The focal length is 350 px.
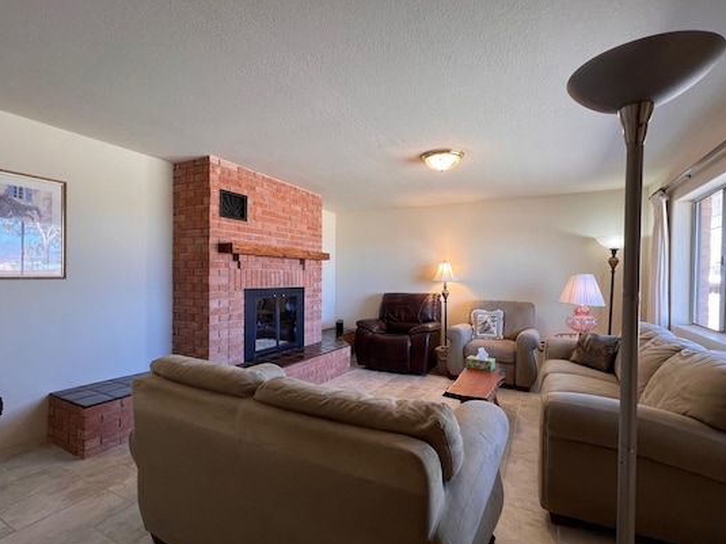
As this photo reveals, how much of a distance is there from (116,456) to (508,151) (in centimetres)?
362

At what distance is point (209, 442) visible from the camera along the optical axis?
1.27 m

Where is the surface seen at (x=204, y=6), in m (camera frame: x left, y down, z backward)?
(0.61, -1.03, -1.39)

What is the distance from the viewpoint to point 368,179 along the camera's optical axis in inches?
149

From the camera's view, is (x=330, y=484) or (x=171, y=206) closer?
(x=330, y=484)

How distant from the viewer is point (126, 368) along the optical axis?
295 centimetres

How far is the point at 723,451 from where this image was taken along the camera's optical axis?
136cm

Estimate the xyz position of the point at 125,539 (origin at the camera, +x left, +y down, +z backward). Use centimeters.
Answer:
(108, 121, -157)

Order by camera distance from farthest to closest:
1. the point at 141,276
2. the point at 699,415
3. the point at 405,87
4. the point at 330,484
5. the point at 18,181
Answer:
the point at 141,276, the point at 18,181, the point at 405,87, the point at 699,415, the point at 330,484

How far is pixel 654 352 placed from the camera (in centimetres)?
219

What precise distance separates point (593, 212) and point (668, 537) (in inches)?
143

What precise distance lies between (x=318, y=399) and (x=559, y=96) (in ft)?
6.85

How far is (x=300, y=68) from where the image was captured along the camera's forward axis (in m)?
1.79

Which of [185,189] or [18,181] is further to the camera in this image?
[185,189]

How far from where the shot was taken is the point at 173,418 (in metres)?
1.38

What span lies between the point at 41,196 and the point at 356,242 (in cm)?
389

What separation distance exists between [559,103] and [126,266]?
133 inches

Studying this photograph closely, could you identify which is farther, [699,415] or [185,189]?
[185,189]

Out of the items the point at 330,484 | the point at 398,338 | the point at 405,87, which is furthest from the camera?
the point at 398,338

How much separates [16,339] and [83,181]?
121 centimetres

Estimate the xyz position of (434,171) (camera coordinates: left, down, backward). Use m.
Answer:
(-0.70, -0.98, -3.47)

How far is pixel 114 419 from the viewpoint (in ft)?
7.91

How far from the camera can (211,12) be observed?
4.69 ft
